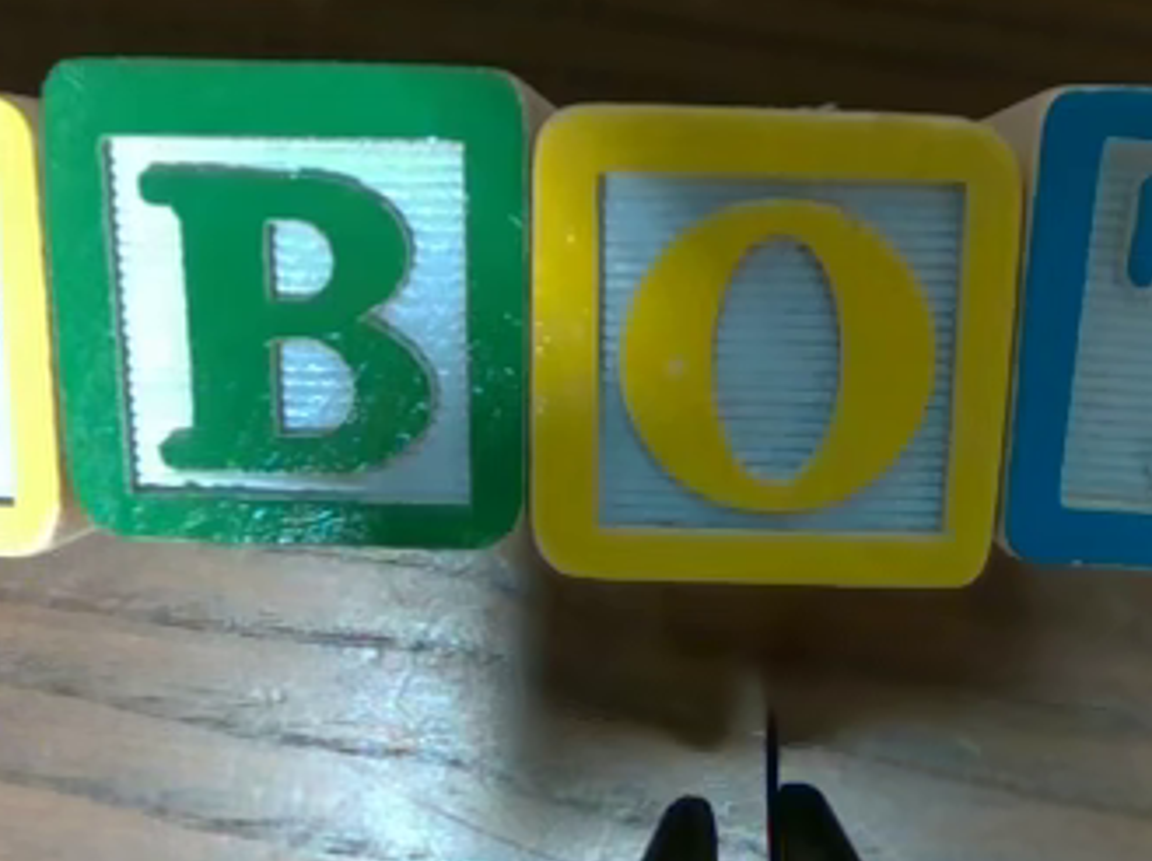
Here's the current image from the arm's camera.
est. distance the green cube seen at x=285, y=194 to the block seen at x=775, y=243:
0.03 meters
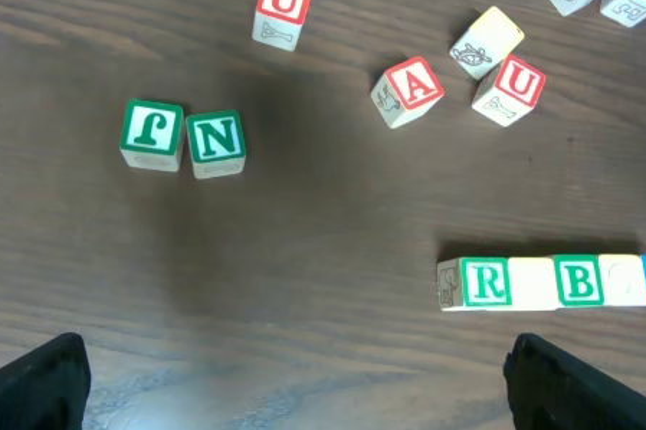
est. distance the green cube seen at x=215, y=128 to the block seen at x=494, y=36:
0.19 meters
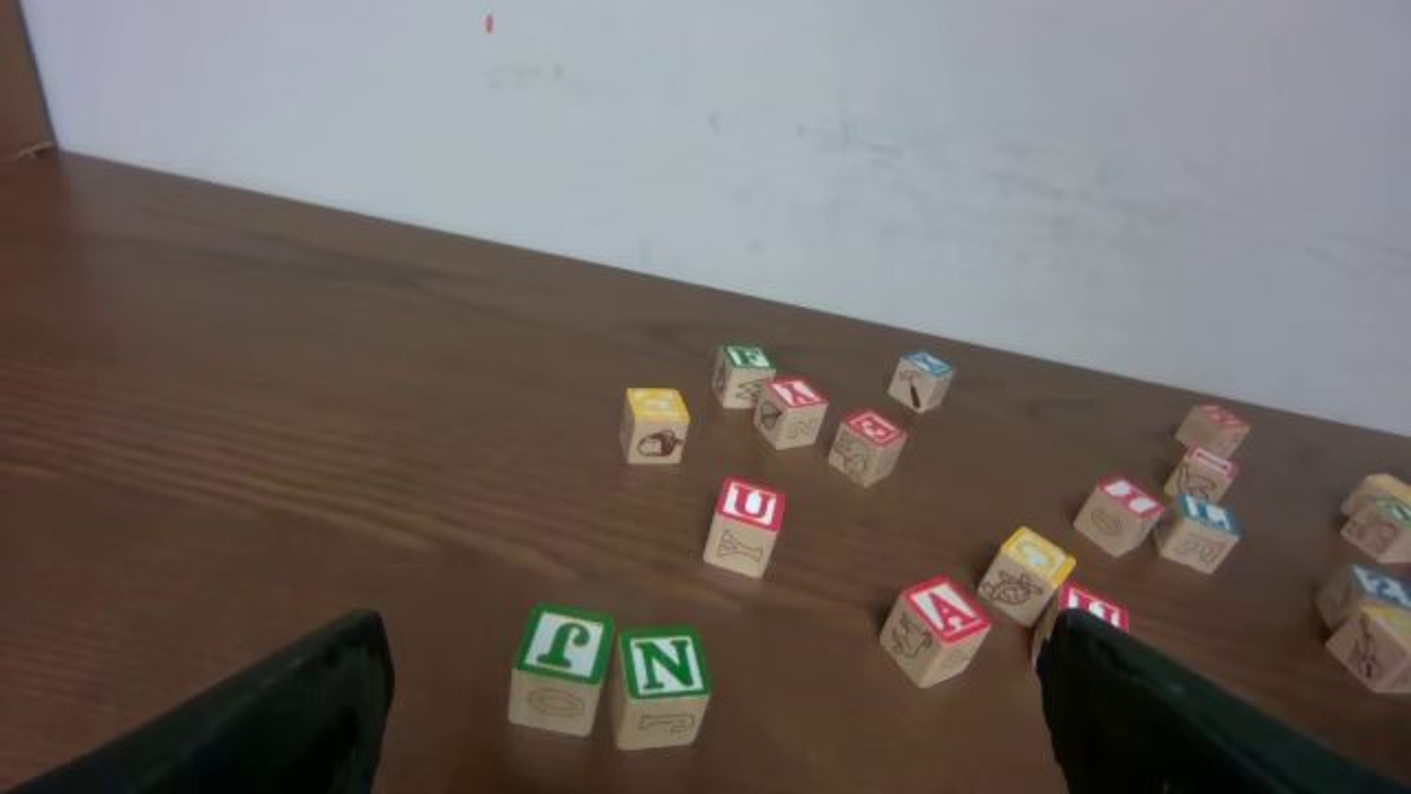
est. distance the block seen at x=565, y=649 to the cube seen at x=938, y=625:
0.15 meters
